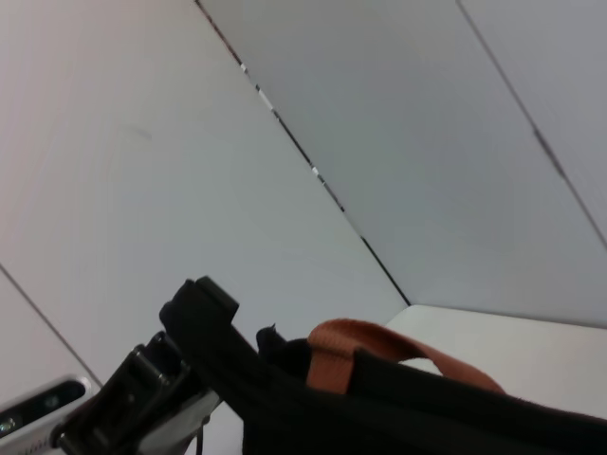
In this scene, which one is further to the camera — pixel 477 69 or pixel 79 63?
pixel 79 63

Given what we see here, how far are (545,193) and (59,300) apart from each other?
0.551 m

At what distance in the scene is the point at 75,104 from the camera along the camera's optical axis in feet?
2.317

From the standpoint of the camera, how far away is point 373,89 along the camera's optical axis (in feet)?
1.959

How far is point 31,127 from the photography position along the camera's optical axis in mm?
688

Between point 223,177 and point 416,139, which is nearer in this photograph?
point 416,139

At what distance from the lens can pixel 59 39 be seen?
2.303 ft

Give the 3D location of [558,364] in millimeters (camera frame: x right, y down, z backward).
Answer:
(227, 124, -532)

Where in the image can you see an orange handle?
(360, 346)

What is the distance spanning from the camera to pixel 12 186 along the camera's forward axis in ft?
2.223

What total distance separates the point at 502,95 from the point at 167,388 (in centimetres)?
37.7

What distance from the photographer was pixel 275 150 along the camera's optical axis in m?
0.804

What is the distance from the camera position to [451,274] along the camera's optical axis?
27.68 inches

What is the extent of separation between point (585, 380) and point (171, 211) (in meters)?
0.509

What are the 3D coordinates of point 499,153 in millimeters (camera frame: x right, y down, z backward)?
(167, -67, -511)

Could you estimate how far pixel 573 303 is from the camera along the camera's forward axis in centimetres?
55.9

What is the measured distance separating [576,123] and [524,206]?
11.5 centimetres

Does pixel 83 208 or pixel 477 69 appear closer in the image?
pixel 477 69
